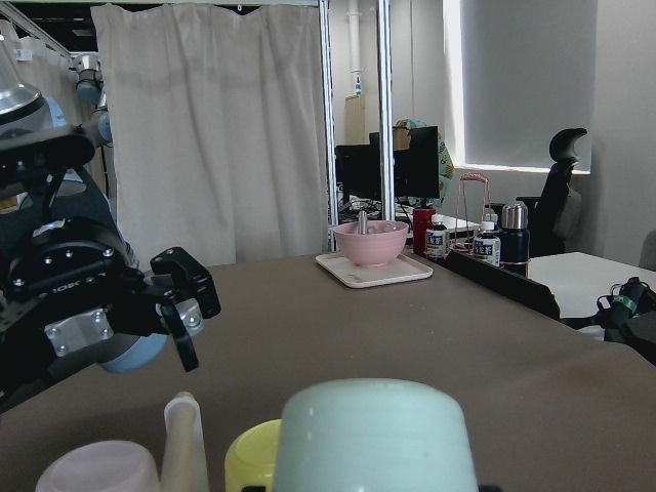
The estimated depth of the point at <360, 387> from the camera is 0.13 m.
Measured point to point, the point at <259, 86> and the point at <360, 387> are 1.87 m apart.
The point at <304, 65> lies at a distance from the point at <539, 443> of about 1.67 m.
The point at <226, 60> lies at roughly 1.81 m from the camera.
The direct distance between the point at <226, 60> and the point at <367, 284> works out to 1.19 m.
